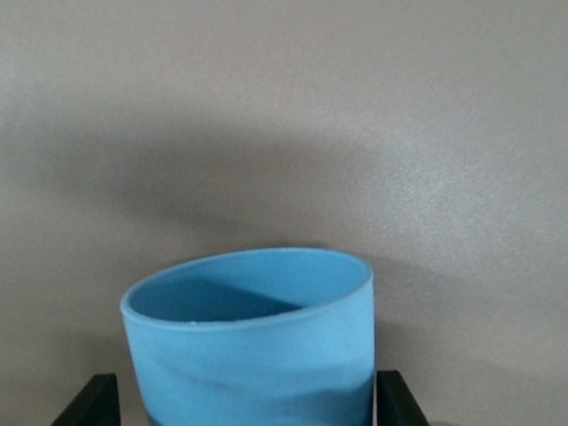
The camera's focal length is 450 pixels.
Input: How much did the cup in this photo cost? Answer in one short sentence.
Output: I can't tell the cup's price from the photo.
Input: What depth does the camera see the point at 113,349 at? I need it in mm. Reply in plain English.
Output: It's roughly 186mm from the lens.
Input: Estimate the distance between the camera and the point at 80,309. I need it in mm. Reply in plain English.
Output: It's 186mm away.
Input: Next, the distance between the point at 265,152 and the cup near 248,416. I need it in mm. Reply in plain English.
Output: 99mm or so.
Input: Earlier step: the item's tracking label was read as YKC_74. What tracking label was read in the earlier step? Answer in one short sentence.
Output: The tracking label was read as YKC_74.
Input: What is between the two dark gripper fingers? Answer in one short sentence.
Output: A blue cup is between the two dark gripper fingers.
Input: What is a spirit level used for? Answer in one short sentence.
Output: A spirit level is used to check whether a surface is horizontal or vertical.
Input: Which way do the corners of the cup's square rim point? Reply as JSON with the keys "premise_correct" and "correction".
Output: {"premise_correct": false, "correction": "The rim is round, so it has no corners."}
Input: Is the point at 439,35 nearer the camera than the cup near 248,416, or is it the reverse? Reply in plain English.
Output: It looks like the cup near 248,416 is nearer.
